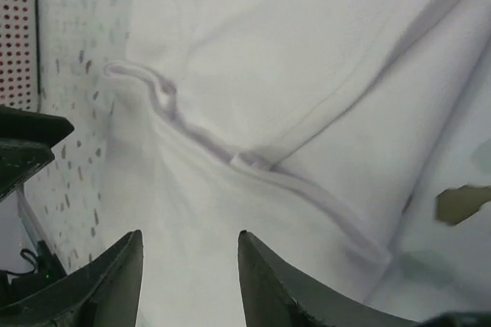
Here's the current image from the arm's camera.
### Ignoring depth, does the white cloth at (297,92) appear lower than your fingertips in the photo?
Nope.

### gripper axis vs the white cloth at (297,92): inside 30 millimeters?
Nope.

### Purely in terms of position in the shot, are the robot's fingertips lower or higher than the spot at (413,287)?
Higher.

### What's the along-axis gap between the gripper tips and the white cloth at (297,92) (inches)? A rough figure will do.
3

